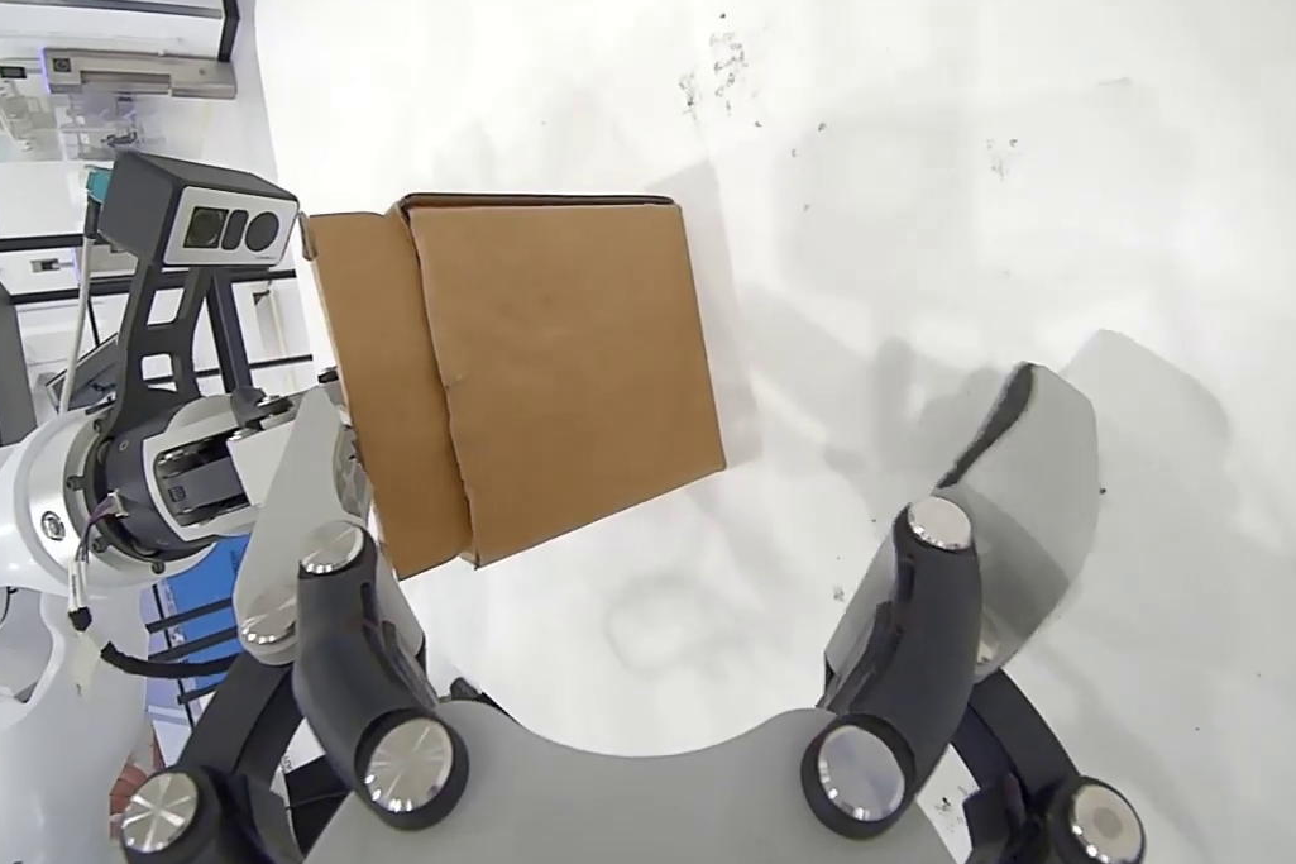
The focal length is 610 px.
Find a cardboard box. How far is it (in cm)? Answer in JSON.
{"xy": [517, 344], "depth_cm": 14.4}
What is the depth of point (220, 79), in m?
3.083
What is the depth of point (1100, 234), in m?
0.100
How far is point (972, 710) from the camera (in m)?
0.078
